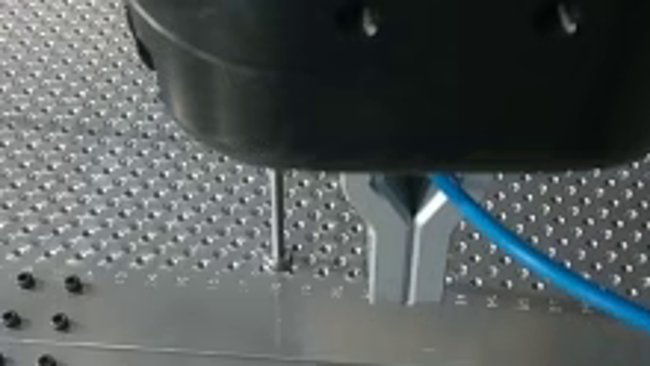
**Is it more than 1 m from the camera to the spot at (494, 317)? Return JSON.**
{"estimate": false}

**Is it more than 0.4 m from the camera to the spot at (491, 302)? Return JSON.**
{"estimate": true}

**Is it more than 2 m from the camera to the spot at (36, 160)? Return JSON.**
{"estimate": false}

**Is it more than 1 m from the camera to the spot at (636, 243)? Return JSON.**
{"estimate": false}

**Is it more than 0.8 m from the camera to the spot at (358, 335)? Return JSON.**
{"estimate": false}

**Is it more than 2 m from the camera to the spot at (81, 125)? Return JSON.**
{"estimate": false}

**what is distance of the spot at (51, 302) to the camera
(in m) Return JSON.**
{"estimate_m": 0.564}

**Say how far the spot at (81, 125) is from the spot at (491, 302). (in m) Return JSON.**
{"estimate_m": 0.332}

